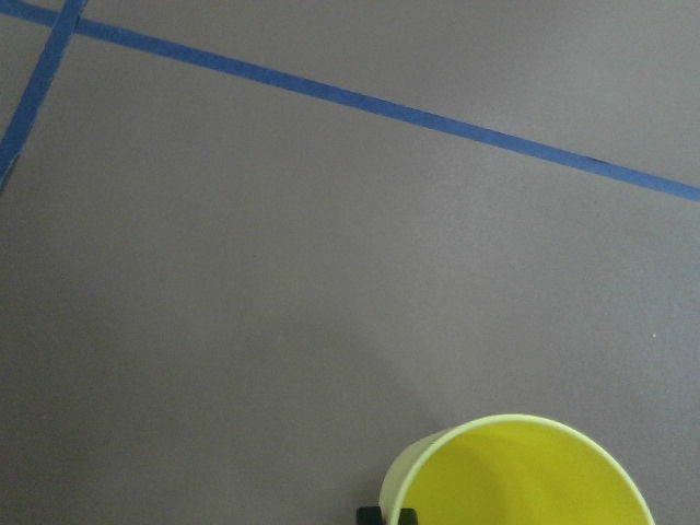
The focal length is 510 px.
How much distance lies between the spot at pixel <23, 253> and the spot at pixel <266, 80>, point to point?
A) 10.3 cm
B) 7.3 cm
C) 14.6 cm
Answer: C)
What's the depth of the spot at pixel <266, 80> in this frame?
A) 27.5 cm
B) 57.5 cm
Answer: A)
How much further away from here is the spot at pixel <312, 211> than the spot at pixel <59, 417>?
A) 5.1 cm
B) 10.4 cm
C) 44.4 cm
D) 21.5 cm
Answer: A)
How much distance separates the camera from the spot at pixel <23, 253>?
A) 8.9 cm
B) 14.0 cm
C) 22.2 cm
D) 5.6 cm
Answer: C)
